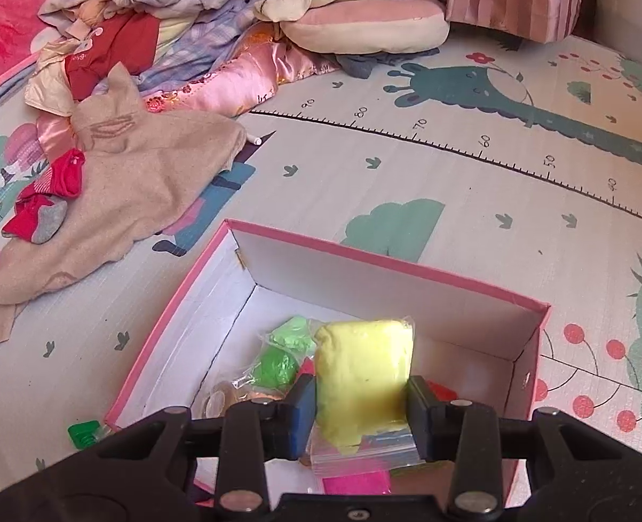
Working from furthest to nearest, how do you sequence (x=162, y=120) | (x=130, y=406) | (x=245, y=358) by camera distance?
(x=162, y=120), (x=245, y=358), (x=130, y=406)

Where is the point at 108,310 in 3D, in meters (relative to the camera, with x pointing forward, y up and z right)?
(0.457, -0.058, -0.276)

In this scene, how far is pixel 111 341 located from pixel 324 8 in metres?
0.632

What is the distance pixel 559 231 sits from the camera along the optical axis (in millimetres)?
417

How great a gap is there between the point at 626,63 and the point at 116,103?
112.8cm

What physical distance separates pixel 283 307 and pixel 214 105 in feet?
1.330

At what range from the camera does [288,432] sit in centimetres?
9.3

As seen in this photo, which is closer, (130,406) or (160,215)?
(130,406)

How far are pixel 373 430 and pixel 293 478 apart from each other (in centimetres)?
20.1

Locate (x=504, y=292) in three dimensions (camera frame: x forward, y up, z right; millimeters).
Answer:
(266, -21, 132)

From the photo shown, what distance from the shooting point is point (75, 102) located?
2.342 ft

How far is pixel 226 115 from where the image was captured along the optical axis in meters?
0.652

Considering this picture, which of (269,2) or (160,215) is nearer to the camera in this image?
(160,215)

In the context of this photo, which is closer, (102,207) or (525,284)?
(525,284)

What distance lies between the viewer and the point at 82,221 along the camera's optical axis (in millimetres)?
467

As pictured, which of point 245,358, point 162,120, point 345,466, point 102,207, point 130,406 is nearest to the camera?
point 345,466

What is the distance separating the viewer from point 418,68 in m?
0.694

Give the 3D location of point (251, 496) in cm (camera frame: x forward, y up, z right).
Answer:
(5.4, -3.7, -1.2)

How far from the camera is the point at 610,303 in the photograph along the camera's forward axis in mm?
350

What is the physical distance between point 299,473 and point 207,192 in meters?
0.403

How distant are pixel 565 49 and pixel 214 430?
104.8 centimetres

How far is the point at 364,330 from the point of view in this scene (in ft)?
0.467

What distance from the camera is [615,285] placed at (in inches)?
14.24
